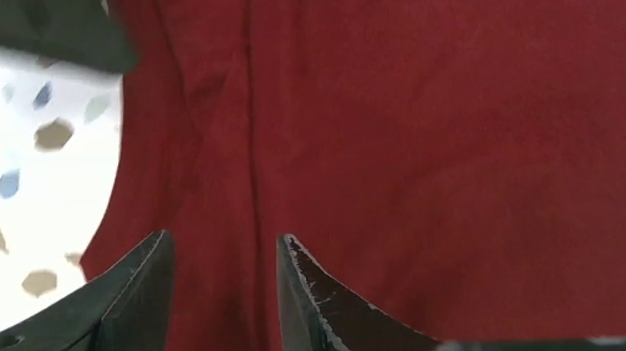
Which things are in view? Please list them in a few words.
Red cloth, spotted white surface, dark gripper fingers

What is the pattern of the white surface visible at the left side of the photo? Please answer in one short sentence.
The white surface is patterned with scattered grey-brown and blue spots.

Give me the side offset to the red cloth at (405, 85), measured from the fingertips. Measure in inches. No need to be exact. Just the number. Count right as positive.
+3

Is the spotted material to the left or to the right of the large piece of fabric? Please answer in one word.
Left

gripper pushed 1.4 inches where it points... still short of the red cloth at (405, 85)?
yes

